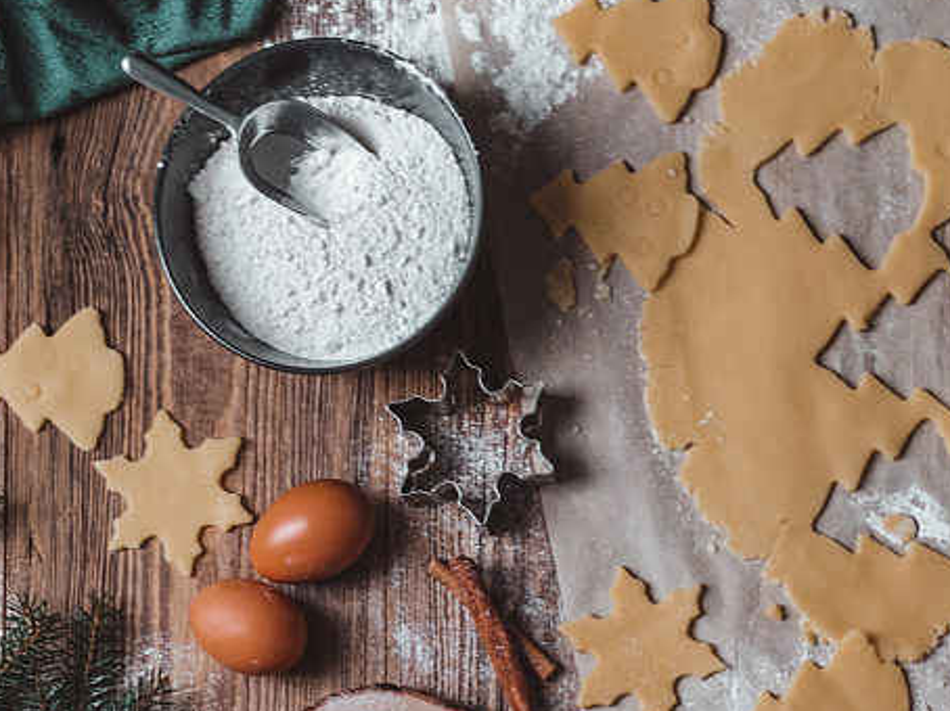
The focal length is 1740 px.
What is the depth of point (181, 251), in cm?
76.7
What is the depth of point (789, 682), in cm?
80.5
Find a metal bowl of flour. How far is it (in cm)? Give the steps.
Pixel: (270, 84)
Opposite edges: (183, 306), (392, 55)
Apparent span = √((392 - 183)² + (306 - 55)²) = 327 px
Actual span ≈ 14.5 cm
Depth = focal length · actual span / apparent span = 1740 · 14.5 / 327 = 77.2 cm
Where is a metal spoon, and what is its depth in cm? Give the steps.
Pixel: (256, 132)
Opposite edges: (124, 59), (327, 222)
Apparent span = √((327 - 124)² + (222 - 59)²) = 260 px
Actual span ≈ 11.4 cm
Depth = focal length · actual span / apparent span = 1740 · 11.4 / 260 = 76.3 cm
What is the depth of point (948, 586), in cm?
80.5
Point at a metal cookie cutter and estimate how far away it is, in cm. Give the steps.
Pixel: (465, 456)
Opposite edges: (398, 494), (540, 390)
Apparent span = √((540 - 398)² + (494 - 390)²) = 176 px
Actual span ≈ 8.2 cm
Depth = focal length · actual span / apparent span = 1740 · 8.2 / 176 = 81.1 cm
